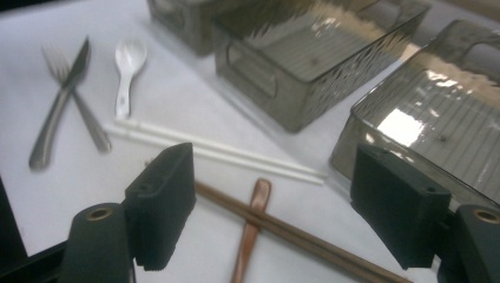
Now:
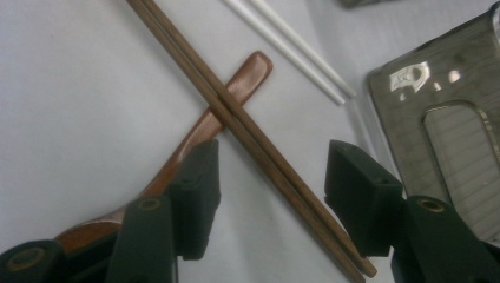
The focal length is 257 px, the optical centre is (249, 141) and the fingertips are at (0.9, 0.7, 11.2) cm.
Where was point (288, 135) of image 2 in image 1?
[300, 217]
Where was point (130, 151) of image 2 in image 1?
[211, 269]
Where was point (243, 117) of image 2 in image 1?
[268, 218]
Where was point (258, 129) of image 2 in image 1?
[281, 221]
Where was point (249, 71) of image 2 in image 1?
[259, 191]
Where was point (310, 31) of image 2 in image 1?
[282, 154]
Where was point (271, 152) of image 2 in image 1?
[295, 231]
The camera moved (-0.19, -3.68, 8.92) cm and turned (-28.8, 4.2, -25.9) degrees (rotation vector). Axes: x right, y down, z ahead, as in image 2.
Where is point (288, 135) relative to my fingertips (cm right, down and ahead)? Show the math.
Same point in image 1: (300, 217)
Lens distortion: small
Corrected for the turn = (300, 217) rotated by (28.8, -4.2, 25.9) degrees = (271, 99)
Shift in y = 99 - 135 = -36 px
Pixels from centre = 99 - 141 = -42 px
Depth = (focal length × move down - pixels from centre × move ahead) / shift = (257 × (-3.68) - (-42) × 8.92) / (-36) = (-945.76 - (-374.64)) / (-36) = -571.12 / (-36) = 15.9 cm
Right of the camera = (x - centre x) × depth / focal length = (288 - 249) × 15.9 / 257 = 2.4 cm
Down from the camera = (y - centre y) × depth / focal length = (135 - 141) × 15.9 / 257 = -0.4 cm
Offset = (right, down, depth) - fingertips = (2.4, -0.4, 15.9) - (0.9, 0.7, 11.2) = (1.5, -1.1, 4.7) cm
Between the fingers? no
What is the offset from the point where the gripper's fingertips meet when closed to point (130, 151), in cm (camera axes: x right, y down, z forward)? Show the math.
Same point in image 1: (211, 269)
Lens distortion: small
Corrected for the turn = (211, 269) rotated by (28.8, -4.2, 25.9) degrees = (175, 105)
Shift in y = 105 - 151 = -46 px
Pixels from centre = 105 - 141 = -36 px
Depth = (focal length × move down - pixels from centre × move ahead) / shift = (257 × (-3.68) - (-36) × 8.92) / (-46) = (-945.76 - (-321.12)) / (-46) = -624.64 / (-46) = 13.6 cm
Right of the camera = (x - centre x) × depth / focal length = (130 - 249) × 13.6 / 257 = -6.3 cm
Down from the camera = (y - centre y) × depth / focal length = (151 - 141) × 13.6 / 257 = 0.5 cm
Offset = (right, down, depth) - fingertips = (-6.3, 0.5, 13.6) - (0.9, 0.7, 11.2) = (-7.2, -0.2, 2.4) cm
Between the fingers? no
